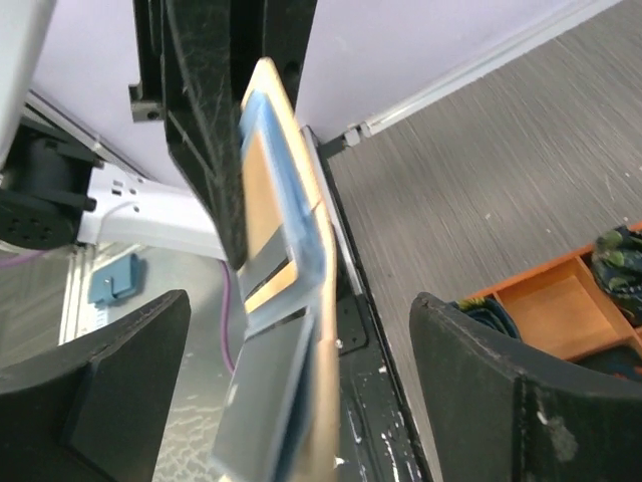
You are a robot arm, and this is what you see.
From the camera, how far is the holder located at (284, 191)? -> 13.9 cm
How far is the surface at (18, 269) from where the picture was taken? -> 256.5 cm
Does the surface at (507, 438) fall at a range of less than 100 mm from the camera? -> yes
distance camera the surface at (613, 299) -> 38.2 cm
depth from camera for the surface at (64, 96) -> 61.3 cm
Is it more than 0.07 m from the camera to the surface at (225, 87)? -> yes
